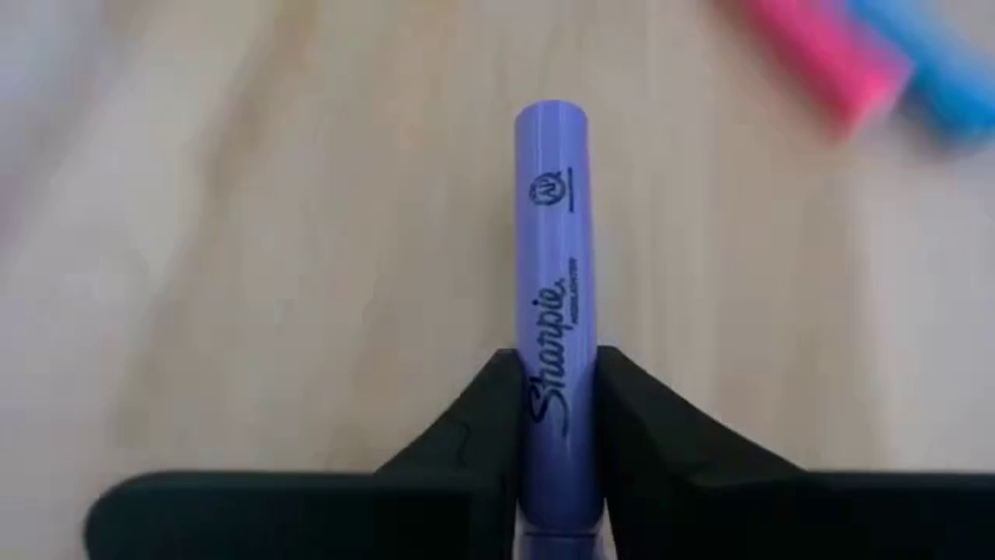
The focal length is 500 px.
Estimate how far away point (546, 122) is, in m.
0.109
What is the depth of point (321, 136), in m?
0.147
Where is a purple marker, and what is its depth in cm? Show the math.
Pixel: (554, 266)
Endpoints: (518, 330), (594, 329)
Size in the image = sqrt((594 - 518)**2 + (330 - 329)**2) = 76 px
True size ~ 1.5 cm
Depth = focal length * true size / size in the image = 500 * 1.5 / 76 = 9.9 cm
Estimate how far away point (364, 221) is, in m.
0.138
